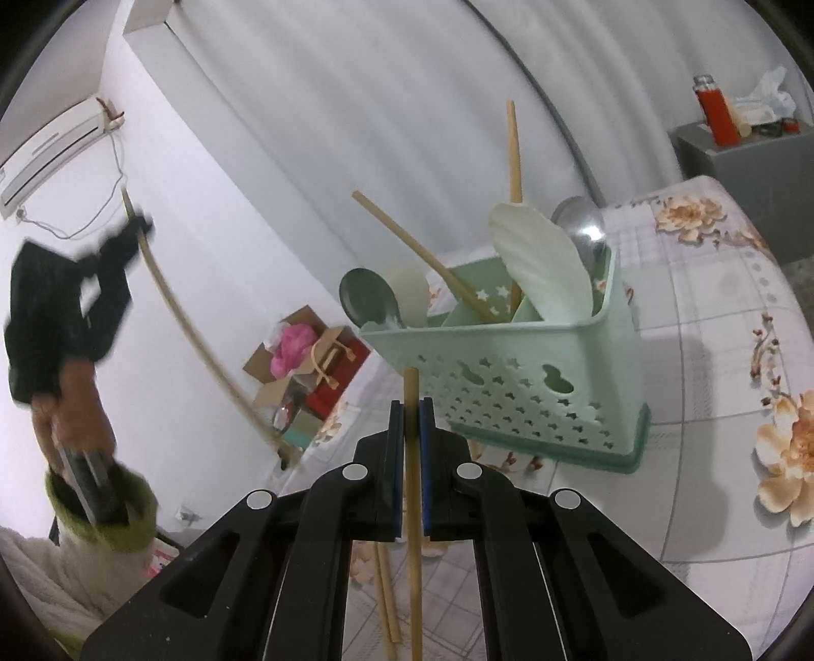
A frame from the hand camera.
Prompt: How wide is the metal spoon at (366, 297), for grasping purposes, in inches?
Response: 1.7 in

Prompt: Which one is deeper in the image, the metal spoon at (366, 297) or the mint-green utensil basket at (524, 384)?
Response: The metal spoon

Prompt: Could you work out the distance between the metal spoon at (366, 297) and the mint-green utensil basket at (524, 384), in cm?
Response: 14.2 cm

